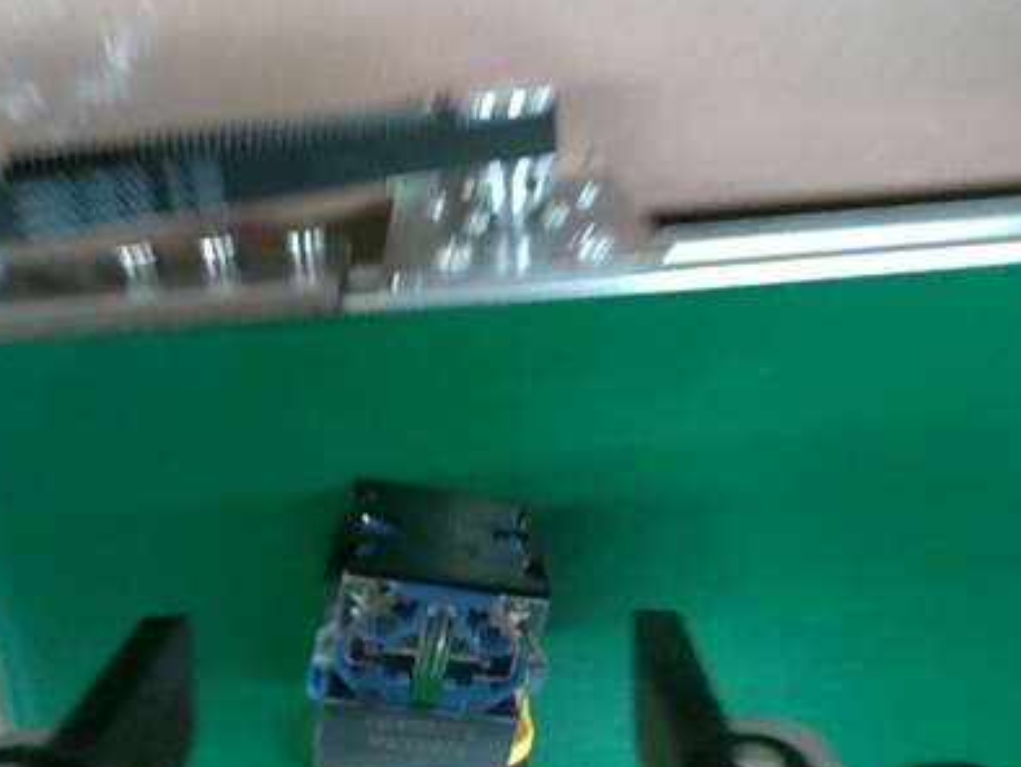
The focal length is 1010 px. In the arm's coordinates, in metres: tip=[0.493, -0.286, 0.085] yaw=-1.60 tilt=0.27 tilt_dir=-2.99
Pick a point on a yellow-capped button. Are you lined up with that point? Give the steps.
Yellow-capped button: at (428, 646)
Going straight down, the gripper lands at: (414, 655)
Offset right in the image: about 0.002 m
Offset up in the image: about 0.002 m
Image right, in the arm's axes = (cos(yaw), sin(yaw)) = (cos(-1.60), sin(-1.60)) = (-0.029, -1.000)
Image up, in the arm's axes = (-sin(yaw), cos(yaw)) = (1.000, -0.029)
Move = offset right * image right + offset up * image up = 0.002 * (-0.029, -1.000) + 0.002 * (1.000, -0.029) = (0.002, -0.002) m
Goal = tip + move = (0.493, -0.286) + (0.002, -0.002) = (0.495, -0.288) m
Distance to move = sqrt(0.002^2 + (-0.002)^2) = 0.003 m
Lined up (within 0.02 m)? 0.003 < 0.02, so yes
